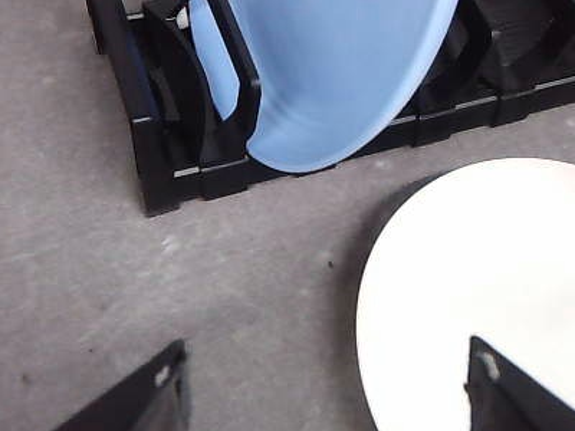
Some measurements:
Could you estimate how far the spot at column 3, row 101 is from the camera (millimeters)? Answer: That's 354 mm.
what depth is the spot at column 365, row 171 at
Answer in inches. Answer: Close to 14.2 in.
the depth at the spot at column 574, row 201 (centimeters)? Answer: I'd estimate 34.9 cm.
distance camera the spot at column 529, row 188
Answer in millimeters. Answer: The depth is 348 mm.
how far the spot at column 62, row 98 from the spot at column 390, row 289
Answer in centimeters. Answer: Roughly 20.2 cm in a straight line.
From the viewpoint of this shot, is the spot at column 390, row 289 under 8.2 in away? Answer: No.
